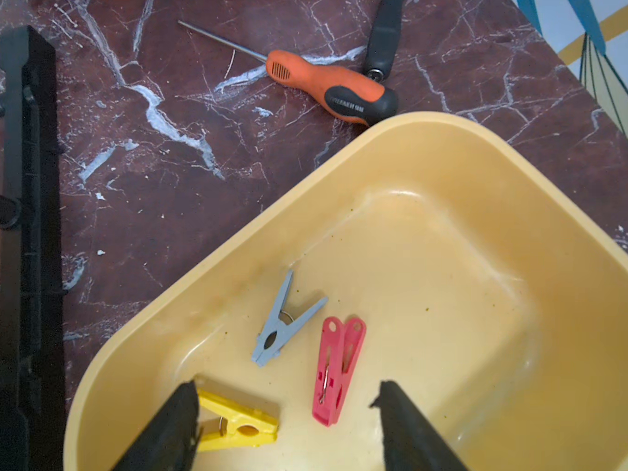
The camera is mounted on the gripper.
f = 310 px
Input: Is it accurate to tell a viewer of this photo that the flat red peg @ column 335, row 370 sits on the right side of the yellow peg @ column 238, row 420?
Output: yes
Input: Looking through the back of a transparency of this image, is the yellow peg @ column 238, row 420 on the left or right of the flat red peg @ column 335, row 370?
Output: right
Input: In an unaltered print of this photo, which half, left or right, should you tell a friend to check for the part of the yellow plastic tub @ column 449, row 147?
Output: right
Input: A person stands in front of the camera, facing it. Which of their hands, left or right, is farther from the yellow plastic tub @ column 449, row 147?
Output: right
